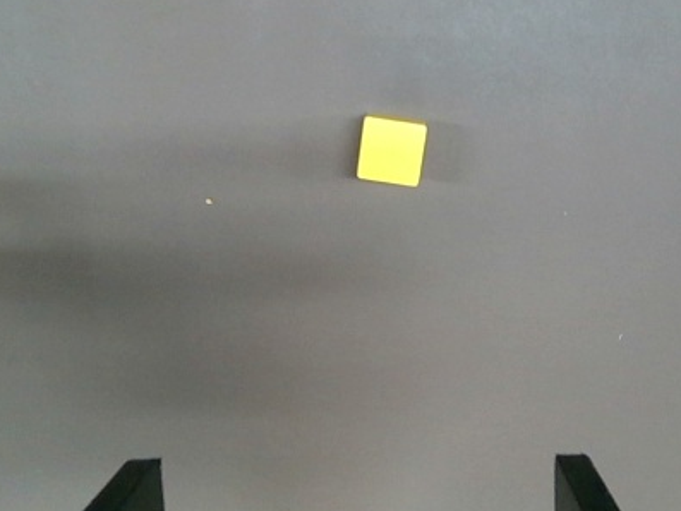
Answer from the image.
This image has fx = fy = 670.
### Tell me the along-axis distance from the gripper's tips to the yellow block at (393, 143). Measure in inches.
14.5

